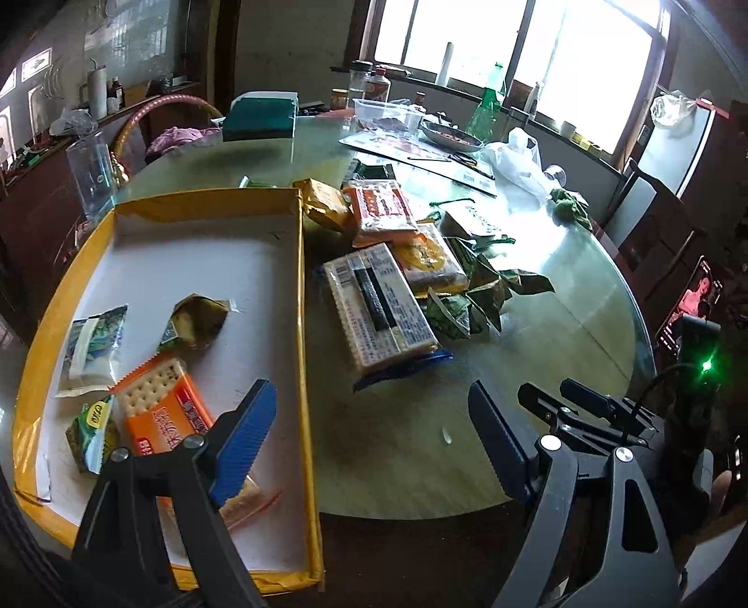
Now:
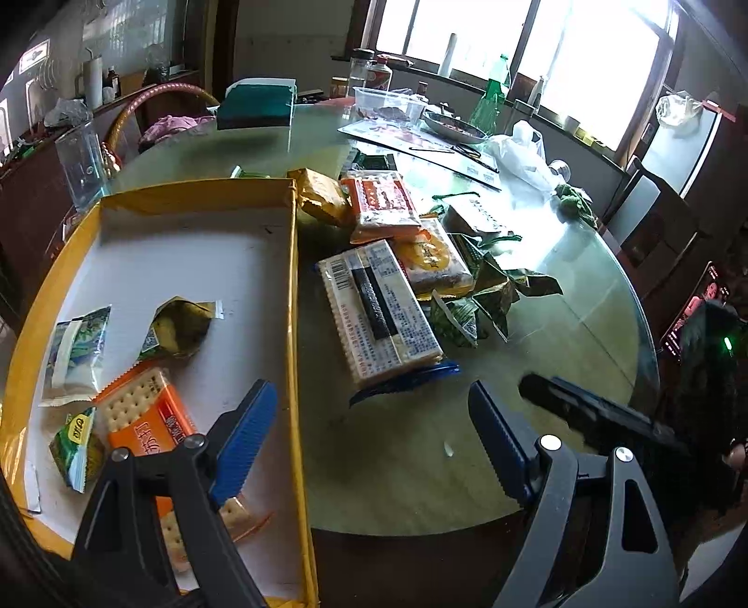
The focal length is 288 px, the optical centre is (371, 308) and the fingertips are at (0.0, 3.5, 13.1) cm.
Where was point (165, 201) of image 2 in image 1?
[177, 209]
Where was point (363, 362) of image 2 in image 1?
[365, 351]
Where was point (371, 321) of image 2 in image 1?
[372, 315]
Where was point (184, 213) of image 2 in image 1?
[195, 220]
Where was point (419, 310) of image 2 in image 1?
[416, 305]
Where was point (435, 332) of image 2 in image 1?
[431, 324]
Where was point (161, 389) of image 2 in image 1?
[179, 377]
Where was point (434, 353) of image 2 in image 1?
[429, 343]
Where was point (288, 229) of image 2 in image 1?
[295, 235]
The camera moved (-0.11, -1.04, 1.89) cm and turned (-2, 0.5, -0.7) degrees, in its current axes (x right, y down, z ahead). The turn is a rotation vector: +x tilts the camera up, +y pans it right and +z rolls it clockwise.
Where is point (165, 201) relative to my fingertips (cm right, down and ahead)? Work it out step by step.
Same point in image 1: (177, 209)
Lens distortion: too large to triangulate
Depth ≈ 22.0 cm
Right of the camera ≈ -20.6 cm
Down from the camera ≈ -10.7 cm
From the fingertips = (right, down, depth) − fingertips = (-20.6, -10.7, 22.0) − (0.0, 3.5, 13.1) = (-20.6, -14.2, 8.9) cm
Is that point where the fingertips would close? no
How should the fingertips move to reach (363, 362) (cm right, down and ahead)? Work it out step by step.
Same point in image 1: (365, 351)
Lens distortion: small
Corrected for the turn = (365, 351) rotated by (2, -0.5, 0.7) degrees = (362, 341)
Disparity in y = 341 − 362 = -21 px
Pixels from centre = 341 − 308 = 33 px
Depth = (focal length × move down − pixels from centre × move ahead) / disparity = (288 × (-1.04) − 33 × 1.89) / (-21) = (-299.52 − 62.37) / (-21) = -361.89 / (-21) = 17.2 cm
Right of the camera = (x − centre x) × depth / focal length = (363 − 371) × 17.2 / 288 = -0.5 cm
Down from the camera = (y − centre y) × depth / focal length = (362 − 308) × 17.2 / 288 = 3.2 cm
From the fingertips = (right, down, depth) − fingertips = (-0.5, 3.2, 17.2) − (0.0, 3.5, 13.1) = (-0.5, -0.3, 4.1) cm
Is that point where the fingertips would close? no
